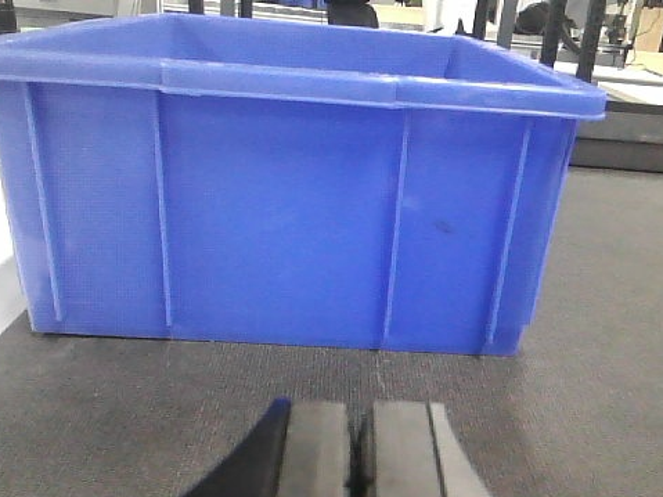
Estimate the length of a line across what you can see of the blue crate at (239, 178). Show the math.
True size ≈ 31.4 cm
Edge pixels: (1, 167), (558, 195)
Size in pixels = sqrt((558 - 1)^2 + (195 - 167)^2) = 558 px
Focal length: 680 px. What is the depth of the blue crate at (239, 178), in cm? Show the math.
Depth = focal length * true size / size in pixels = 680 * 31.4 / 558 = 38.3 cm
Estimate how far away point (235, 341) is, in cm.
43.7
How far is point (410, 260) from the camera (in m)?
0.410
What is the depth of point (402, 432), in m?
0.112
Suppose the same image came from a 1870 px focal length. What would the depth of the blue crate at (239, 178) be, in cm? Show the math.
Depth = focal length * true size / size in pixels = 1870 * 31.4 / 558 = 105.2 cm
